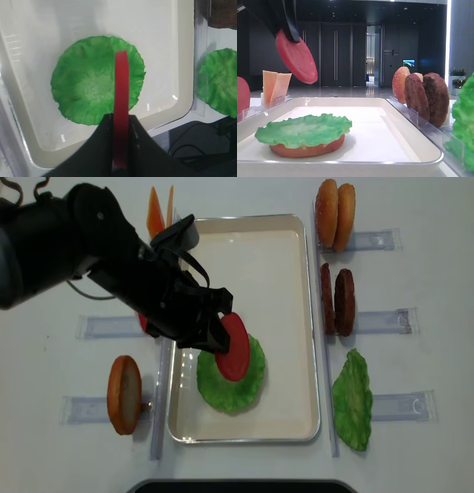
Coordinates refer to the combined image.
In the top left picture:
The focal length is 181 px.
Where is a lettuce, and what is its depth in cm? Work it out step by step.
Position in the image: (89, 84)
Opposite edges: (54, 98), (141, 57)
Size in pixels = √((141 - 54)² + (98 - 57)²) = 96 px
True size ≈ 12.1 cm
Depth = focal length × true size / size in pixels = 181 × 12.1 / 96 = 22.8 cm
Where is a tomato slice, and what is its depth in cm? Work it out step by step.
Position in the image: (121, 88)
Opposite edges: (120, 167), (121, 50)
Size in pixels = √((121 - 120)² + (167 - 50)²) = 117 px
True size ≈ 6.7 cm
Depth = focal length × true size / size in pixels = 181 × 6.7 / 117 = 10.4 cm
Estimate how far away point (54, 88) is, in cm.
21.1
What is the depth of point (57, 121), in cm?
24.3
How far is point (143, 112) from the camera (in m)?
0.297
